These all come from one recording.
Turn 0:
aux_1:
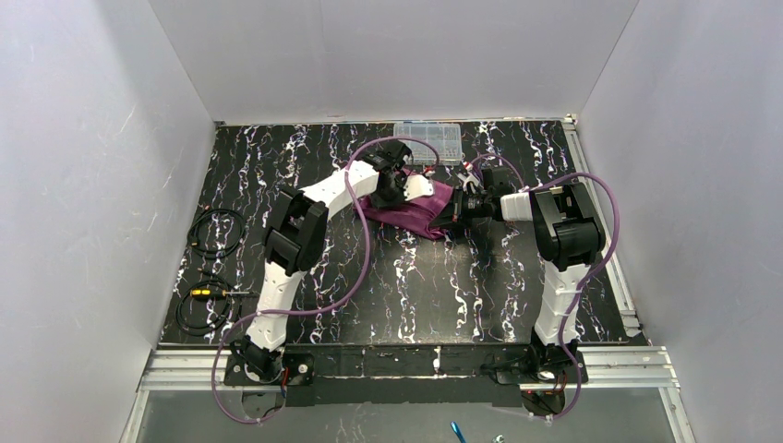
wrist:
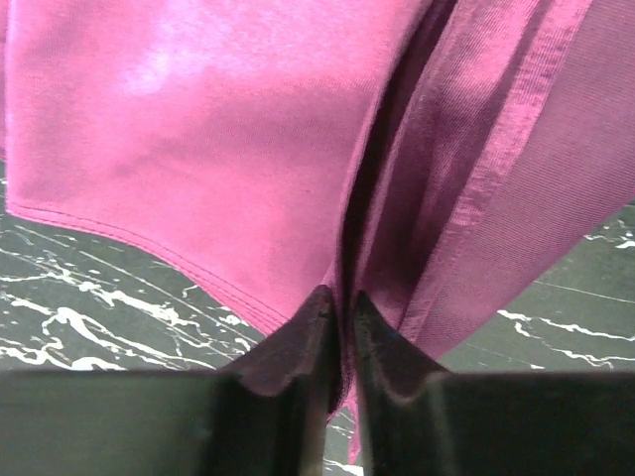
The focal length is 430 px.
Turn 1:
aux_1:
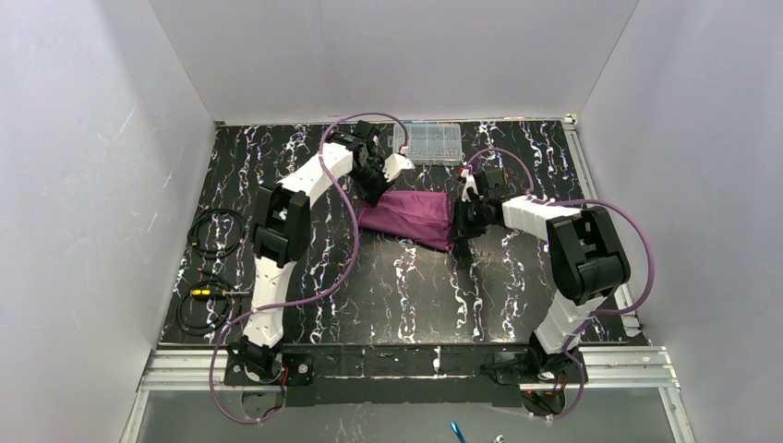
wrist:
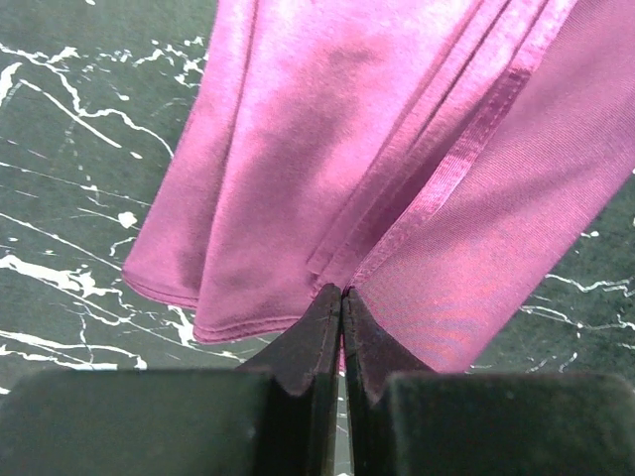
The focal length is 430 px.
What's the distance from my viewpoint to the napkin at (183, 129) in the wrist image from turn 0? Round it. The napkin at (183, 129) in the wrist image from turn 0 sits about 0.14 meters away.
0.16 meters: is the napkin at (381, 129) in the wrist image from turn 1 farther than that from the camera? No
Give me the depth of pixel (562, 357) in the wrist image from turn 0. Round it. I'd say 0.15 meters.
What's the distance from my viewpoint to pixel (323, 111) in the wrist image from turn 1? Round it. 0.12 meters.
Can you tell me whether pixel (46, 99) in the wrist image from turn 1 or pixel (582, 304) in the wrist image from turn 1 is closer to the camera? pixel (46, 99) in the wrist image from turn 1
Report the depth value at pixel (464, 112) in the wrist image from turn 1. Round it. Roughly 0.12 meters.
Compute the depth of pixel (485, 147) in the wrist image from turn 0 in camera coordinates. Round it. The depth is 0.11 meters.
